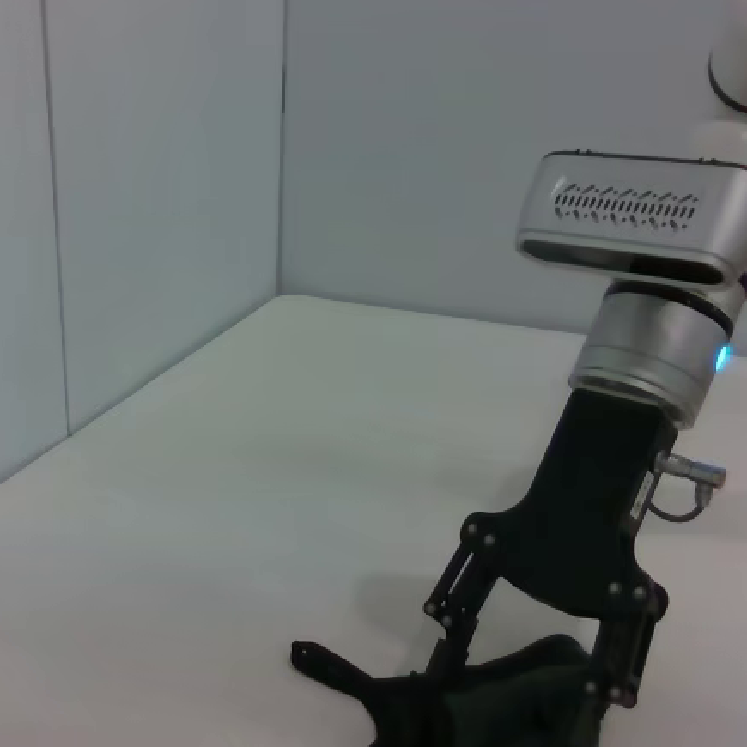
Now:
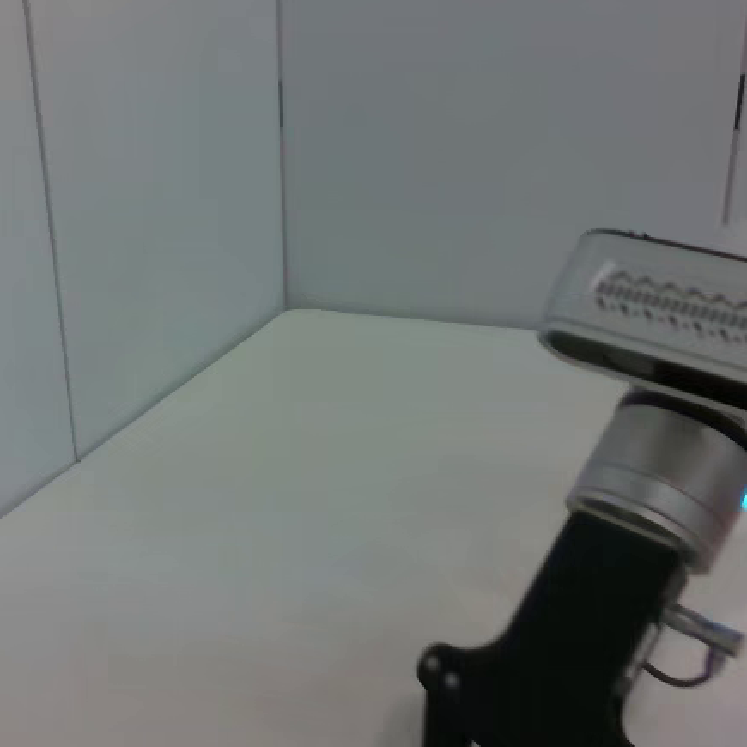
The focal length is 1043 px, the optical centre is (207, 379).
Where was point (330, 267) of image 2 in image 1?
[323, 255]
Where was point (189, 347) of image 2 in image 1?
[183, 329]
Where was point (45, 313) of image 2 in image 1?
[46, 288]
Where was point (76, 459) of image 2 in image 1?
[69, 433]
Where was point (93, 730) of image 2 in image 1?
[86, 698]
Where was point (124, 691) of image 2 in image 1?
[116, 661]
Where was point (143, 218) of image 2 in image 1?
[144, 198]
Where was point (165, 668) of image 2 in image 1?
[157, 641]
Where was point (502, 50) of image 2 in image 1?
[504, 48]
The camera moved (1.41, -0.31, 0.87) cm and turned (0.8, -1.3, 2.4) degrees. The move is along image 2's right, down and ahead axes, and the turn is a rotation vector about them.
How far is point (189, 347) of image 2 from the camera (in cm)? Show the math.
Same point in image 1: (183, 329)
Lens distortion: small
With the camera's turn undone = (183, 329) rotated by (-0.8, 1.3, -2.4) degrees = (205, 344)
Parallax in x = 205 - 189 = 16 px
Pixels from centre = 205 - 207 = -2 px
Depth = (focal length * move right - pixels from centre * move ahead) / parallax = (1043 * 1.41 - (-2) * 0.87) / 16 = (1470.63 - (-1.74)) / 16 = 1472.37 / 16 = 92.0 cm
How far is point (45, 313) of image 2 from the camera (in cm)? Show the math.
Same point in image 1: (46, 288)
Lens distortion: small
With the camera's turn undone = (46, 288) rotated by (-0.8, 1.3, -2.4) degrees = (67, 309)
Parallax in x = 67 - 45 = 22 px
Pixels from centre = 67 - 207 = -140 px
Depth = (focal length * move right - pixels from centre * move ahead) / parallax = (1043 * 1.41 - (-140) * 0.87) / 22 = (1470.63 - (-121.8)) / 22 = 1592.43 / 22 = 72.4 cm
